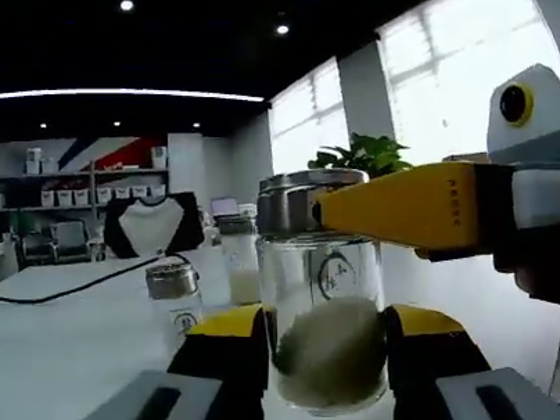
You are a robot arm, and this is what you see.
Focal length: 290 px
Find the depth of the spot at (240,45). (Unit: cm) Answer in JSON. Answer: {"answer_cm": 316.7}
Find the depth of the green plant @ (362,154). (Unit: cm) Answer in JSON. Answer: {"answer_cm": 101.6}
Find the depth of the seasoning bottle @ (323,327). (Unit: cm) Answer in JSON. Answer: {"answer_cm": 9.2}
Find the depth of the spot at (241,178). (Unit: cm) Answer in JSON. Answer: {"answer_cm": 541.6}
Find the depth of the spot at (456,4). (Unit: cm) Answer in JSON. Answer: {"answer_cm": 176.0}
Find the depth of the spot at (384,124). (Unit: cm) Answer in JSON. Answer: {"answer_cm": 264.7}
